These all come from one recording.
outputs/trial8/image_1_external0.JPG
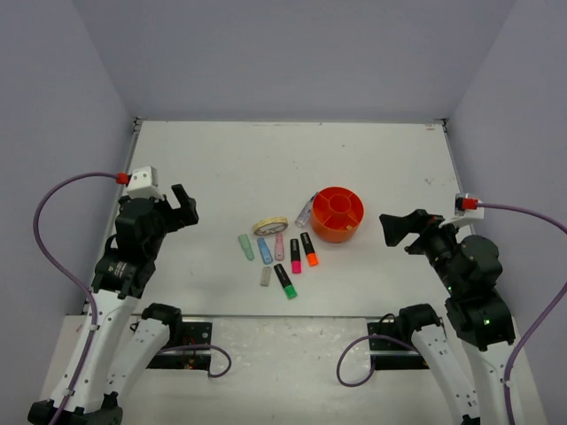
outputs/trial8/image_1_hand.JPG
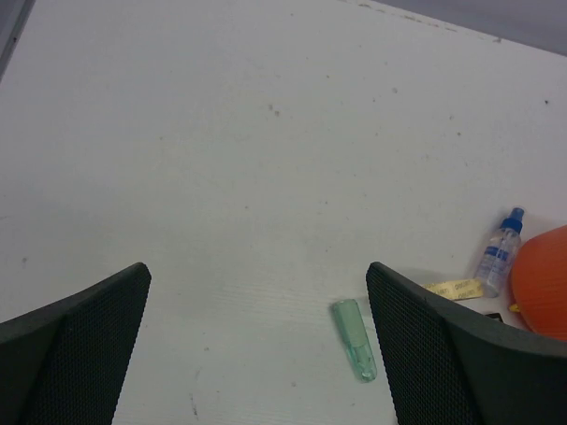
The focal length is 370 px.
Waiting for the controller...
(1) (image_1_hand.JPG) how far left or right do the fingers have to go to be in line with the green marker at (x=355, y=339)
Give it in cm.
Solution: 9.3 cm to the right.
